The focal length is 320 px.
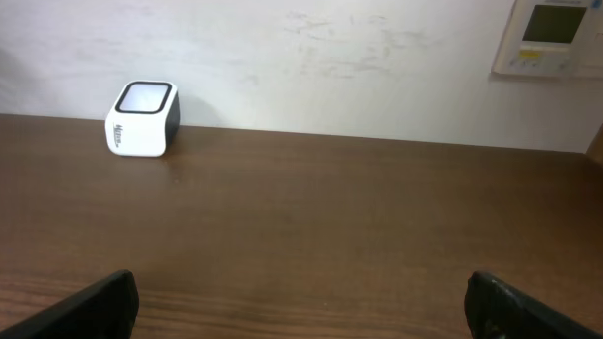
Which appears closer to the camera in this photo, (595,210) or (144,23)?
(595,210)

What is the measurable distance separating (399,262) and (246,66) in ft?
1.366

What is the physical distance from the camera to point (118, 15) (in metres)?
0.535

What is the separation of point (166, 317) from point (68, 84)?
538 mm

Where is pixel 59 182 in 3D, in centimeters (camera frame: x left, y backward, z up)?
(32.9, -43.0, -1.8)

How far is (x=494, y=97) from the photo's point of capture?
0.587 metres

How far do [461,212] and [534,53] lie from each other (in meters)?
0.301

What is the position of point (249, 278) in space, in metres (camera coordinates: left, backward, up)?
(0.051, -0.311, -0.106)

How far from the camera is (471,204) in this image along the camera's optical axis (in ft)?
1.500

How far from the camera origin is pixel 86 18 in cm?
53.7

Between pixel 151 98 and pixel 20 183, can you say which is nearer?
pixel 20 183

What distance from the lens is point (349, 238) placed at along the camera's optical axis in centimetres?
37.5

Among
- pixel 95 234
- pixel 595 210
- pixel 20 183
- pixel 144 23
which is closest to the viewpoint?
pixel 95 234

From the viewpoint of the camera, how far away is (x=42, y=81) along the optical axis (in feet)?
1.935

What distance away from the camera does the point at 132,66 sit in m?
0.574

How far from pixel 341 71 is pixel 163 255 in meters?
0.418

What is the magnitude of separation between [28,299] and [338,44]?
0.523 metres

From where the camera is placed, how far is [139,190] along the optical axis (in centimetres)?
42.7

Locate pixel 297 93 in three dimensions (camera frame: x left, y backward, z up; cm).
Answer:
(0.8, -59.5, 13.9)

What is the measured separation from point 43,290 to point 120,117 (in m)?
0.280

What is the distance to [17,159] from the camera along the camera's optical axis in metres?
0.474

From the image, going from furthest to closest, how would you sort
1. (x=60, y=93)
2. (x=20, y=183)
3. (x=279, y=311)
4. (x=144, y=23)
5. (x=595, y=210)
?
(x=60, y=93)
(x=144, y=23)
(x=595, y=210)
(x=20, y=183)
(x=279, y=311)

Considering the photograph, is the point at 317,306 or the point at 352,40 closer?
the point at 317,306
